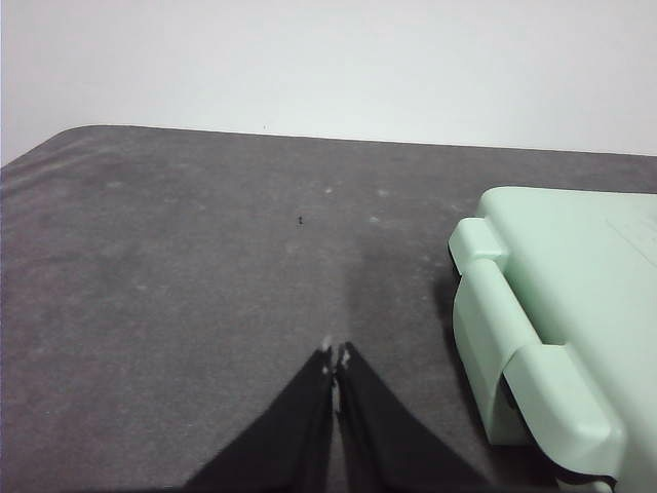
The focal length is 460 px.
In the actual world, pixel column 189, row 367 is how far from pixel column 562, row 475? They're about 21.0 cm apart.
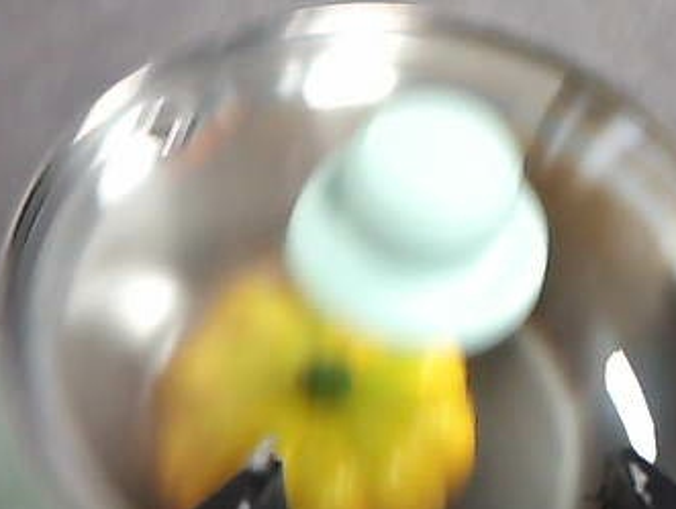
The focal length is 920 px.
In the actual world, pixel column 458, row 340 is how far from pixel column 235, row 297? They're about 8.0 cm apart.
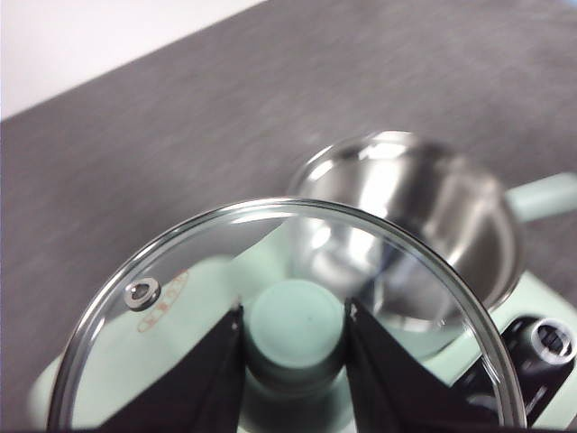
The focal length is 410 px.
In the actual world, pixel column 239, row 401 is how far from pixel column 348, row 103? They're about 49.7 cm apart.
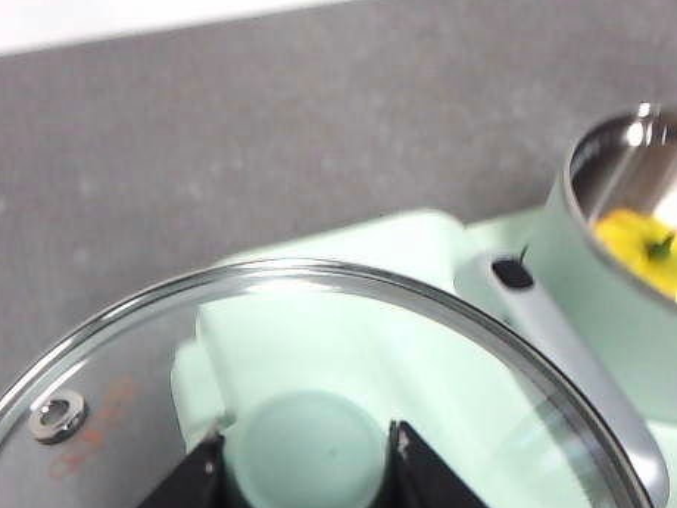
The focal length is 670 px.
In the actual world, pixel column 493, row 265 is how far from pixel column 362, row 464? They're about 24.2 cm apart.
